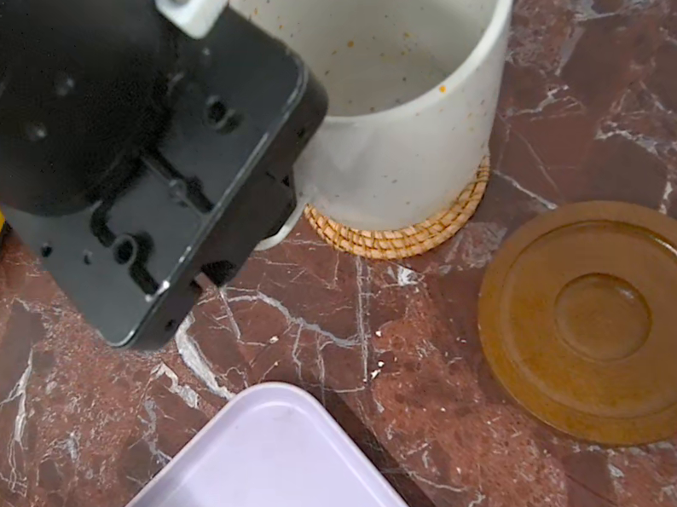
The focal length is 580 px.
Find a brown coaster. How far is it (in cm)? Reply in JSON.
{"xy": [613, 314], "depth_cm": 27.0}
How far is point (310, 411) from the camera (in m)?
0.301
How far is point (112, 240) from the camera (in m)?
0.123
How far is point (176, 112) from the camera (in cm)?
11.7
